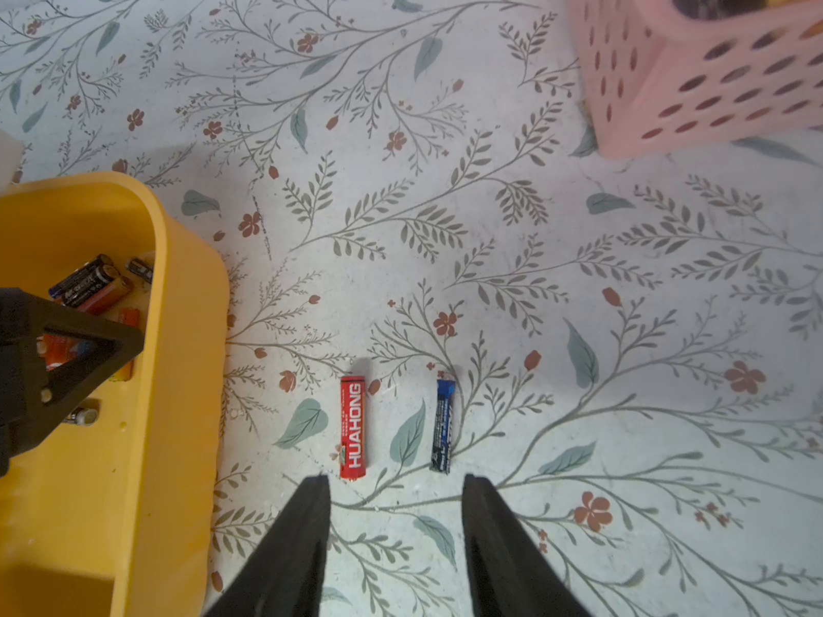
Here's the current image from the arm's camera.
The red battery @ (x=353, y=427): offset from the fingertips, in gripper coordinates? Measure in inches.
In the gripper frame, the offset from the fingertips to the red battery @ (x=353, y=427) is 0.9 in left, 1.8 in down and 2.7 in forward.
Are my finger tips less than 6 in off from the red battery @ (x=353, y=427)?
Yep
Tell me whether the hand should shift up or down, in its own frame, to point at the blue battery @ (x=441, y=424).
In the end effector's frame, the vertical direction toward the blue battery @ (x=441, y=424) is down.
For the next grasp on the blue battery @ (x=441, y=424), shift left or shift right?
To line up with the blue battery @ (x=441, y=424), the gripper must shift right.
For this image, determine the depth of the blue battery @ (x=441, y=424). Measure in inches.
The camera is separated from the blue battery @ (x=441, y=424) by 6.8 in.
